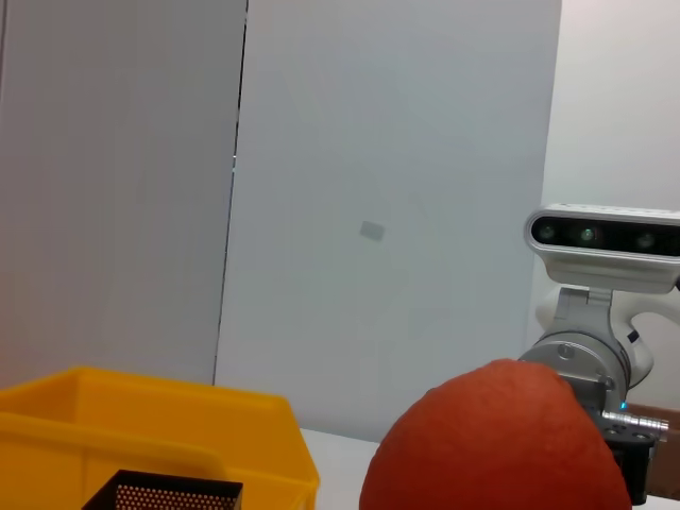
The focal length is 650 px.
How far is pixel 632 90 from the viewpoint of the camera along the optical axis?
7.646ft

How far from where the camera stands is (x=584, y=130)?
2399 mm

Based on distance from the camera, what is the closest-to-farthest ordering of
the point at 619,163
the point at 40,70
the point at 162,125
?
the point at 40,70, the point at 162,125, the point at 619,163

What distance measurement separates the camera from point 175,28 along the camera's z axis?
71.7 cm

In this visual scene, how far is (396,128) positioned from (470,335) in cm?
28.0

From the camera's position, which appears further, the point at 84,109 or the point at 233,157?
the point at 233,157

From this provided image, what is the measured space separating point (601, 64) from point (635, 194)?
1.603 ft

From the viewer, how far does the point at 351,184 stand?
848 millimetres

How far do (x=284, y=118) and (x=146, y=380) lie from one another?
451 millimetres

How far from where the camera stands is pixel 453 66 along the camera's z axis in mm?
816

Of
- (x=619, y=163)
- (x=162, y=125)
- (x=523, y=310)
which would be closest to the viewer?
(x=162, y=125)

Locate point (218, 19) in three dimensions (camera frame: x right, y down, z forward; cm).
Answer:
(-14.2, -29.6, 80.8)

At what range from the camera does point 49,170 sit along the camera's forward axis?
0.550 meters

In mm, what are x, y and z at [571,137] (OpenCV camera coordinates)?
(882, -448, 2417)

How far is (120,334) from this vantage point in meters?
0.672

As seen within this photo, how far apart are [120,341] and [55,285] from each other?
0.123 m

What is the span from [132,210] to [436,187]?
1.224 feet

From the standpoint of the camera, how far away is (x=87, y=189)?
0.600m

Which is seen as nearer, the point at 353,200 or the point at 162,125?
the point at 162,125

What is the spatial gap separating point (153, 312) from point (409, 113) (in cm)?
40.1

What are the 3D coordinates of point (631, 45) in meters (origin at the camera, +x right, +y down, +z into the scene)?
(1.060, -0.758, 2.320)

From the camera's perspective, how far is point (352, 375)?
0.848 metres

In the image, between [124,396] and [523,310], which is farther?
[523,310]
